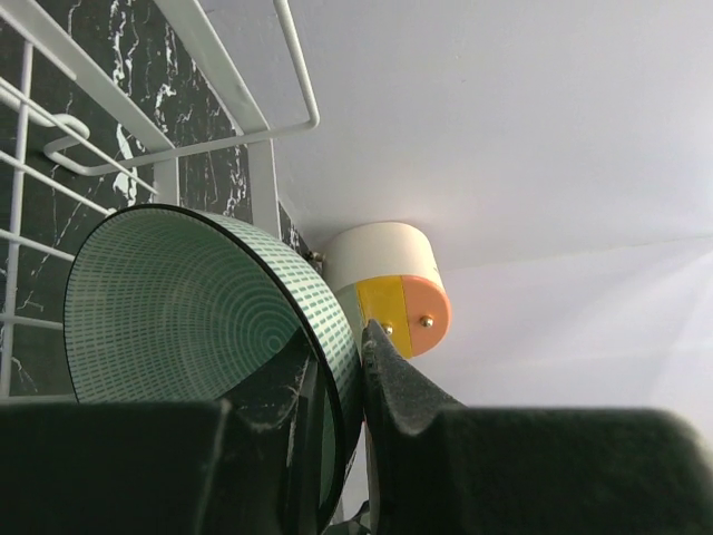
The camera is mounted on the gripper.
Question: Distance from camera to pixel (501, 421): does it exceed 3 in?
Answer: nope

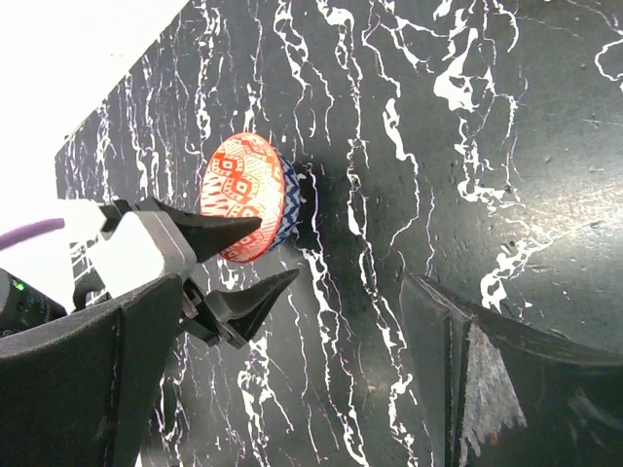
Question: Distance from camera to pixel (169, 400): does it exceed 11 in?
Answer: yep

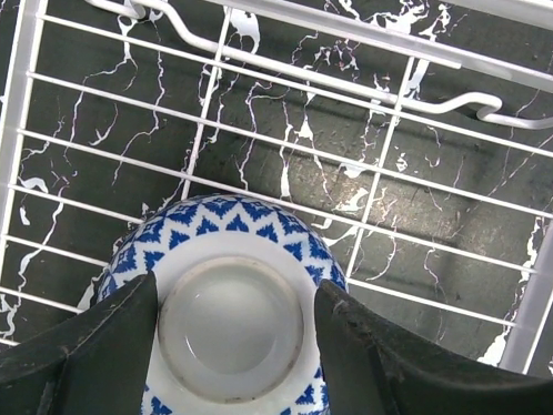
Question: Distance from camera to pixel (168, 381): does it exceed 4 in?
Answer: yep

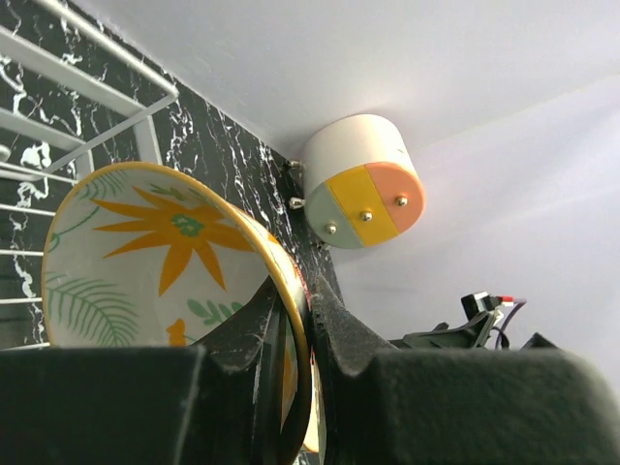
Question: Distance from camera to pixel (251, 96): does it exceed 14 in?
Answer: yep

